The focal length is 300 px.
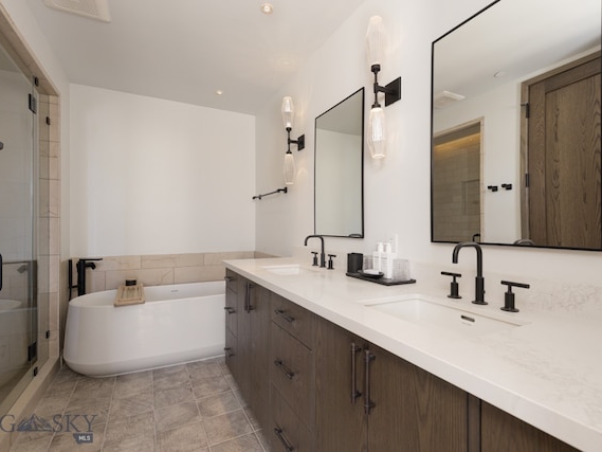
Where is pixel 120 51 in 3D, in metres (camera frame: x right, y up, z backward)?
(-1.42, 1.38, -2.38)

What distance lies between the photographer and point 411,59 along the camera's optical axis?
1.49 meters

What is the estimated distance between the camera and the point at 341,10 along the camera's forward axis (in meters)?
1.88

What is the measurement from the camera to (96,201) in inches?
119

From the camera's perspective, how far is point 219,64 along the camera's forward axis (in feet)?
8.30

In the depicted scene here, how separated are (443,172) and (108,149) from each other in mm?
3182

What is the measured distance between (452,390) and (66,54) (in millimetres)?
3343

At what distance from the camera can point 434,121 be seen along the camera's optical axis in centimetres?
136

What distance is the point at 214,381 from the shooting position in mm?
2318

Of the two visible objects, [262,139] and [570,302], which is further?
[262,139]

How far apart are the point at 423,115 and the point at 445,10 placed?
453 mm

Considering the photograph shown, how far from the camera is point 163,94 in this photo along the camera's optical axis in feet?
10.4

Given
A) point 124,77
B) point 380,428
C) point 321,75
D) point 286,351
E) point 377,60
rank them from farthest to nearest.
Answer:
point 124,77 > point 321,75 > point 377,60 > point 286,351 > point 380,428

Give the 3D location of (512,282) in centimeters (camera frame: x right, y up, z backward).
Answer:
(76, -20, -105)

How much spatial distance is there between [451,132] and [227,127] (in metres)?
2.90

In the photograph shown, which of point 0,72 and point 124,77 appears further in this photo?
point 124,77

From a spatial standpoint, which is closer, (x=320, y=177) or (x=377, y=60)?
(x=377, y=60)

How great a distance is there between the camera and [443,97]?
1.33m

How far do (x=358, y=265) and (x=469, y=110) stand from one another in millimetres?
932

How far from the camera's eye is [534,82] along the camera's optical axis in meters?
1.01

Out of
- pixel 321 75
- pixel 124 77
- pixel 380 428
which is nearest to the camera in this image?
pixel 380 428

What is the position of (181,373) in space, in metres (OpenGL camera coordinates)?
(-0.97, -1.20, -2.45)

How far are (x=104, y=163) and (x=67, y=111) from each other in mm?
532
